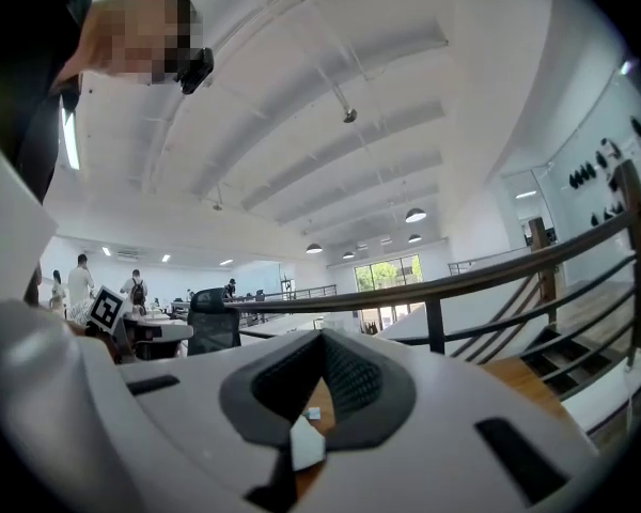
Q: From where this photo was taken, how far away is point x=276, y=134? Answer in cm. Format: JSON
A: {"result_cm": 238.4}
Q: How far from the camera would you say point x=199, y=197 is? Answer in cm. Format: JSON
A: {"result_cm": 331.1}
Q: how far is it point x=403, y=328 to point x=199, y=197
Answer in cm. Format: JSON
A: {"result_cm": 496.3}
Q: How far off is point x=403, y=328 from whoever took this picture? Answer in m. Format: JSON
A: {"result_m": 1.819}
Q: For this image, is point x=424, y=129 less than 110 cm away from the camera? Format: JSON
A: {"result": false}
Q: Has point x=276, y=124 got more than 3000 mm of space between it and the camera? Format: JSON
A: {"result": false}
